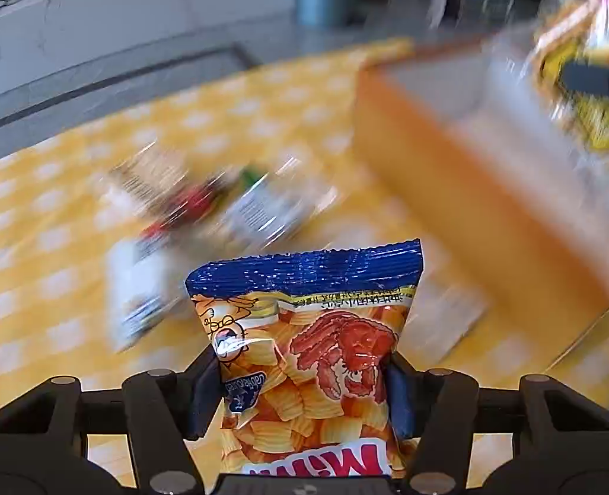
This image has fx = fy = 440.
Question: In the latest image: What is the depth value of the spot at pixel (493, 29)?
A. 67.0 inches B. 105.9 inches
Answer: A.

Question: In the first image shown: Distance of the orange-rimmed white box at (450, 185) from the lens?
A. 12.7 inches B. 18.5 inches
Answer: A.

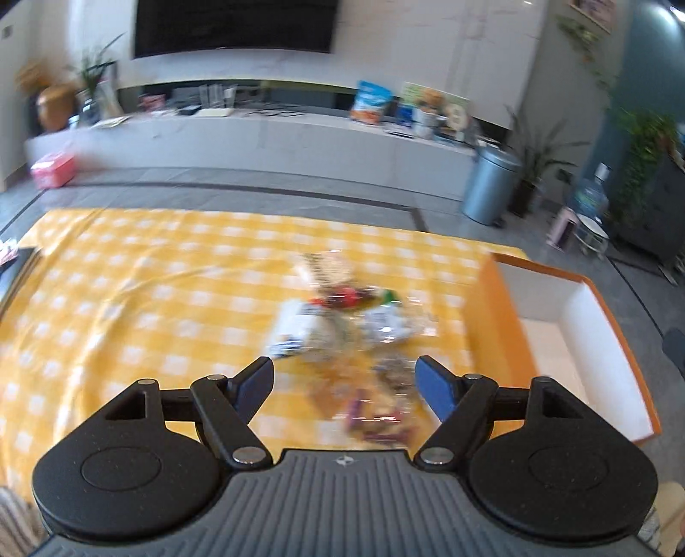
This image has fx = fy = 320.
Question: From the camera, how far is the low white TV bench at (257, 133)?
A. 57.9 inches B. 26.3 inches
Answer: A.

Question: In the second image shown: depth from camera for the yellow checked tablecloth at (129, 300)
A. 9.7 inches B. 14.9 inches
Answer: B.

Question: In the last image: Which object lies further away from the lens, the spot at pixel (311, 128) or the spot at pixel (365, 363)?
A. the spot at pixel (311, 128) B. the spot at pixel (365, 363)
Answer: A.

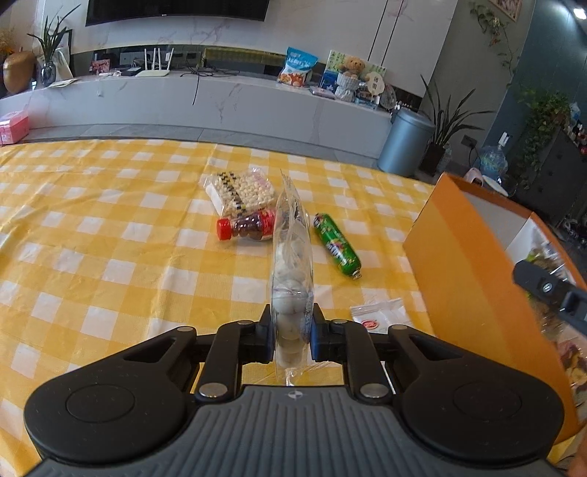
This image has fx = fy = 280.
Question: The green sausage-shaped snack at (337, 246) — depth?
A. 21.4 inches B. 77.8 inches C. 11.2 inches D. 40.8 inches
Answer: C.

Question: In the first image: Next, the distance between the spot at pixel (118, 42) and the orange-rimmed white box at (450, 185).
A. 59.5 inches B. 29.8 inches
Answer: A.

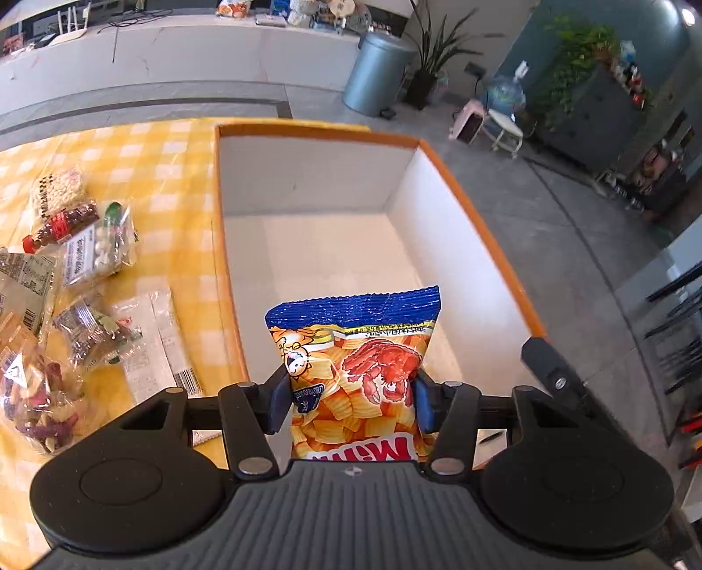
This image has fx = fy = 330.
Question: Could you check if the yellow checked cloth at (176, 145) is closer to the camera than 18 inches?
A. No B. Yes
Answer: B.

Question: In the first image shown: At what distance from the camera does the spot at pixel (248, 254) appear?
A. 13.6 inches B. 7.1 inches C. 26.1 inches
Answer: A.

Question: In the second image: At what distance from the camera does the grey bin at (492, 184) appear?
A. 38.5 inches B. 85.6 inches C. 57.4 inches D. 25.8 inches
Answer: C.

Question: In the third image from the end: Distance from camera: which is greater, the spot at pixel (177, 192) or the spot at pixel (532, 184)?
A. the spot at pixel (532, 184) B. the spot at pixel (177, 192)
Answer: A.

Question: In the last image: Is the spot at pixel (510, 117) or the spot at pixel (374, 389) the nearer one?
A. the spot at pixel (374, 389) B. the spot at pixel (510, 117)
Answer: A.

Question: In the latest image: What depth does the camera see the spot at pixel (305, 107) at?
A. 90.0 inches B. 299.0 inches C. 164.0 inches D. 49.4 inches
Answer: D.

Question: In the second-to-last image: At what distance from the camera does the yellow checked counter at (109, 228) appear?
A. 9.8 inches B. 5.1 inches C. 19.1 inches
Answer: A.

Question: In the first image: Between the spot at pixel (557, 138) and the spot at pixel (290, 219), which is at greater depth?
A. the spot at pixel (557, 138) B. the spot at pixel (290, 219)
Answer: A.

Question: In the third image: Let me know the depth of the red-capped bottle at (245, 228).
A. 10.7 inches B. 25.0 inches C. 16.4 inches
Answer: A.

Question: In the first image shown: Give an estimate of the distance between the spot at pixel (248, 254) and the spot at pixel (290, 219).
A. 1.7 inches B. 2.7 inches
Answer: A.

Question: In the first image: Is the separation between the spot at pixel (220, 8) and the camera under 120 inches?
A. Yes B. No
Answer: A.

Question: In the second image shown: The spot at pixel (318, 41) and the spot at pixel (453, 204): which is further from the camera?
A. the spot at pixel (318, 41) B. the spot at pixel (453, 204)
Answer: B.

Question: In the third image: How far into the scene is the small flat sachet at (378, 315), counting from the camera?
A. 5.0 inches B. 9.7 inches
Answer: B.

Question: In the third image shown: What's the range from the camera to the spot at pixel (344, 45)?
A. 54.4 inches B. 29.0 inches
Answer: A.

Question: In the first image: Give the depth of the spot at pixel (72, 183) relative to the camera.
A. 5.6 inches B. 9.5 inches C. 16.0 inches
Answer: C.

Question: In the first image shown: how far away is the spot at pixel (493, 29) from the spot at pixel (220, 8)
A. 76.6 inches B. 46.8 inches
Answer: B.

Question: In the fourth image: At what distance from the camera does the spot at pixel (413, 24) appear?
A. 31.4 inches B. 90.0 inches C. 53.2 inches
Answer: C.

